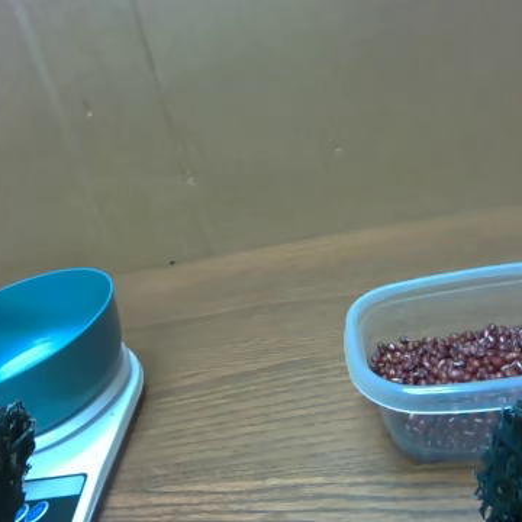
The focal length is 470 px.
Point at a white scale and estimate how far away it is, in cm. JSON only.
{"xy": [76, 451], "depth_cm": 33.7}
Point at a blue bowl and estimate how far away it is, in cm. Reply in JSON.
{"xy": [25, 347], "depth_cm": 43.2}
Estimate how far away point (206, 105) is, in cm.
55.8
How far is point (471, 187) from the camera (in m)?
0.57
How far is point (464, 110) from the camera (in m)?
0.53
